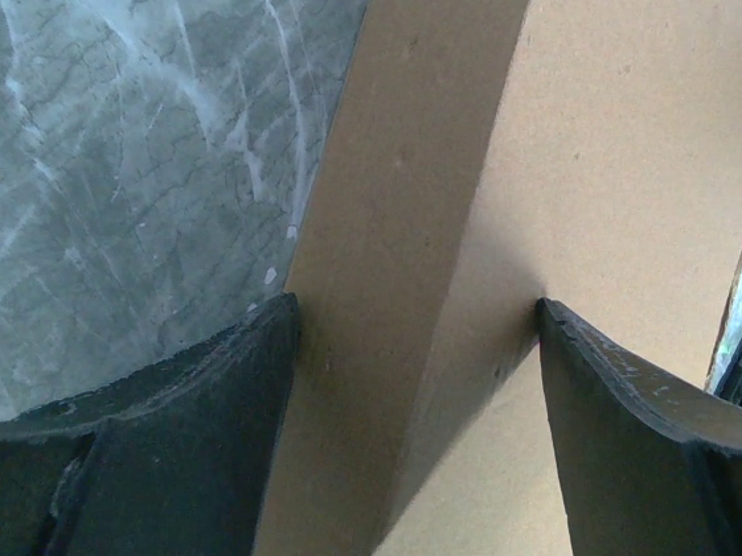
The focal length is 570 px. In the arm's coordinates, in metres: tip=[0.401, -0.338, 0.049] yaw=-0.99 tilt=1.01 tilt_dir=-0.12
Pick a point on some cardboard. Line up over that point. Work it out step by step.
Cardboard: at (548, 149)
Spot straight below the gripper: (417, 309)
Gap right in the image ≈ 0.015 m
Gap up in the image ≈ 0.041 m
Image right, in the arm's axes = (cos(yaw), sin(yaw)) = (cos(-0.99), sin(-0.99)) = (0.549, -0.836)
Image up, in the arm's axes = (-sin(yaw), cos(yaw)) = (0.836, 0.549)
Move = gap right × image right + gap up × image up = 0.015 × (0.549, -0.836) + 0.041 × (0.836, 0.549) = (0.043, 0.010) m
Goal = tip + move = (0.401, -0.338) + (0.043, 0.010) = (0.444, -0.328) m
Distance to move = √(0.043² + 0.010²) = 0.044 m
Already lined up (within 0.02 m)? 0.044 ≥ 0.02, so no
